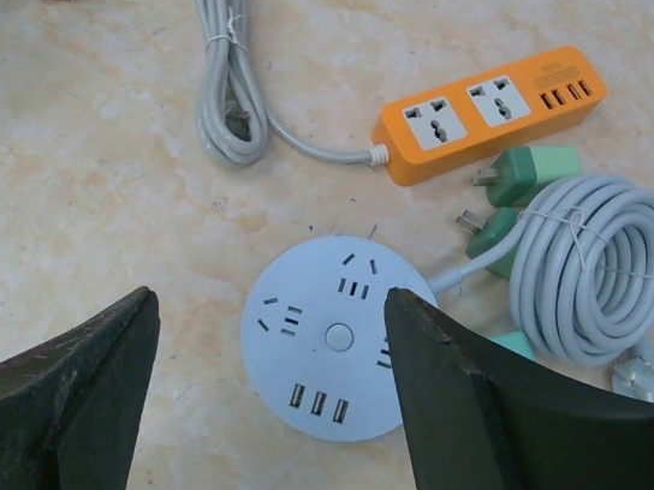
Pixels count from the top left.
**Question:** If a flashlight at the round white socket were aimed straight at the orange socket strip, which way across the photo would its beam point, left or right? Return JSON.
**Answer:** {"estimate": "right"}

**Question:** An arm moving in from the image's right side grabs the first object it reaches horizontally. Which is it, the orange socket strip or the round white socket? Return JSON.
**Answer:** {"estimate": "the orange socket strip"}

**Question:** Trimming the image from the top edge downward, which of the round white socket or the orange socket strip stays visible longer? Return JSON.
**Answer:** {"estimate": "the round white socket"}

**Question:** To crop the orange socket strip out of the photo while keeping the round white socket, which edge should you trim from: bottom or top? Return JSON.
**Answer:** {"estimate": "top"}

